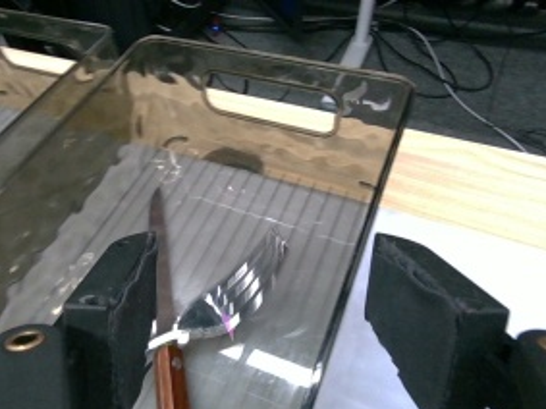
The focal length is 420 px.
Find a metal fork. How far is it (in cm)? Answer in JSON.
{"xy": [244, 290], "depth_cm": 22.3}
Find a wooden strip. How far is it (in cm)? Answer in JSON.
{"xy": [489, 193], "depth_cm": 25.6}
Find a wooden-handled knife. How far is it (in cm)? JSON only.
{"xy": [170, 384], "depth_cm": 18.8}
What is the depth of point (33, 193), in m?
0.200
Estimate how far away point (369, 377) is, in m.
0.192
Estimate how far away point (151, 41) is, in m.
0.241
